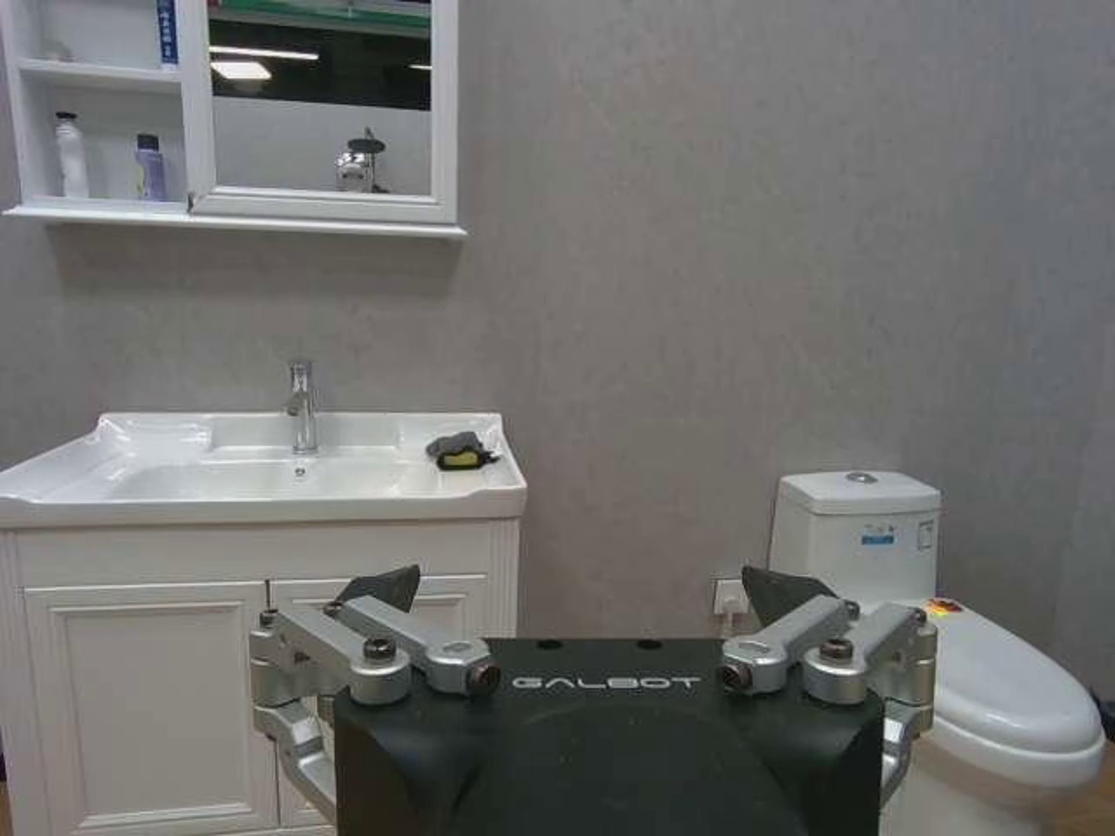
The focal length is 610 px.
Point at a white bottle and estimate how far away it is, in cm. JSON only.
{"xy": [72, 147], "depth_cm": 104.8}
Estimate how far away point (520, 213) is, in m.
1.255
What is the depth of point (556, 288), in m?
1.299
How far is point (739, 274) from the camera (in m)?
1.354
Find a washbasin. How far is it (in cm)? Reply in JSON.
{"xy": [152, 469], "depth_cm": 108.1}
